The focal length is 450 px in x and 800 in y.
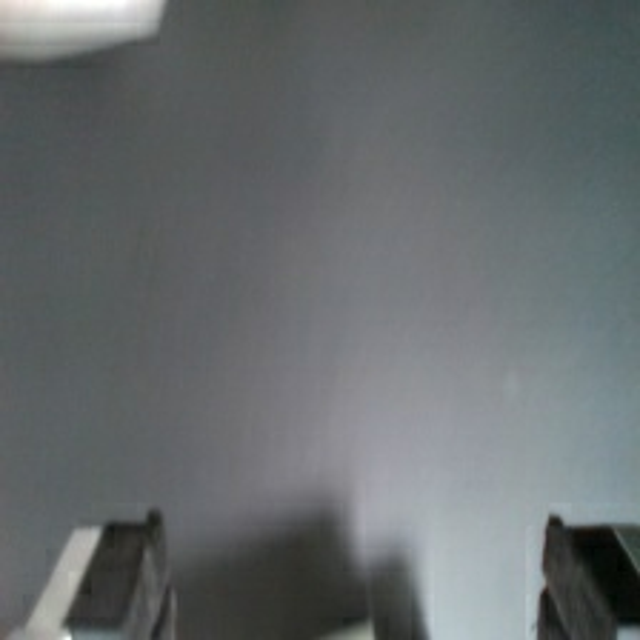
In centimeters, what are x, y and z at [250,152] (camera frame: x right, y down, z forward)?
(-2.1, -2.5, 12.5)

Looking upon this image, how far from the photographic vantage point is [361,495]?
146mm

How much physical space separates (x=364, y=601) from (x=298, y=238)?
73 millimetres

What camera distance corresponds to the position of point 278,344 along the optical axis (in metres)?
0.135

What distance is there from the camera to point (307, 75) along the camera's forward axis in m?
0.124

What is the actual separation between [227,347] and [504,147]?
0.289 ft

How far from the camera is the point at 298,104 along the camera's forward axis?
0.409ft

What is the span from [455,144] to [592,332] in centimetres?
6.0

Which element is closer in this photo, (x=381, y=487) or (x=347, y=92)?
(x=347, y=92)

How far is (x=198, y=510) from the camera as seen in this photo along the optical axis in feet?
0.460

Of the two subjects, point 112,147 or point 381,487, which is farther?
point 381,487

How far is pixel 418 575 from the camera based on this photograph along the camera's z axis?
153 mm

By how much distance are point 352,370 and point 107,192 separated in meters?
0.075

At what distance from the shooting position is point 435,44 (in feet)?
0.414

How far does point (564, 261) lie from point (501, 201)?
0.96 inches

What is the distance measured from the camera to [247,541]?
14.4 centimetres

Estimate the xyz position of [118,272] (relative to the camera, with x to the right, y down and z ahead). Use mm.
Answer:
(-57, -7, 126)

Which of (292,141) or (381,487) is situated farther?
(381,487)

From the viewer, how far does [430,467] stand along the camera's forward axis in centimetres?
14.7

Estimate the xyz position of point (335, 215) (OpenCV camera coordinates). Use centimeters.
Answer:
(0.3, -1.6, 13.1)

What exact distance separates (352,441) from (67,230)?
0.089 meters
